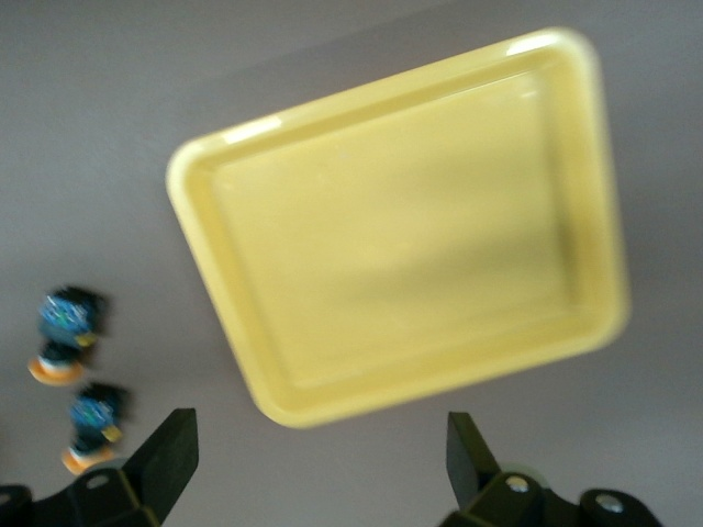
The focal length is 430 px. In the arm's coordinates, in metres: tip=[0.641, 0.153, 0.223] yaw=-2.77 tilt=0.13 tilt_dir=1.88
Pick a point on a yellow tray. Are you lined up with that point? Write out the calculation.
Yellow tray: at (406, 231)
Going straight down, the gripper lands at: (341, 270)
Error right in the picture: about 0.057 m
Error up in the picture: about 0.034 m
Picture right, in the arm's axes = (cos(yaw), sin(yaw)) = (cos(-2.77), sin(-2.77)) = (-0.932, -0.363)
Picture up, in the arm's axes = (-sin(yaw), cos(yaw)) = (0.363, -0.932)
Move = error right * picture right + error up * picture up = 0.057 * (-0.932, -0.363) + 0.034 * (0.363, -0.932) = (-0.041, -0.052) m
Goal = tip + move = (0.641, 0.153) + (-0.041, -0.052) = (0.600, 0.101) m
Distance to move = sqrt((-0.041)^2 + (-0.052)^2) = 0.066 m
Lined up (within 0.02 m)? 0.066 >= 0.02, so no
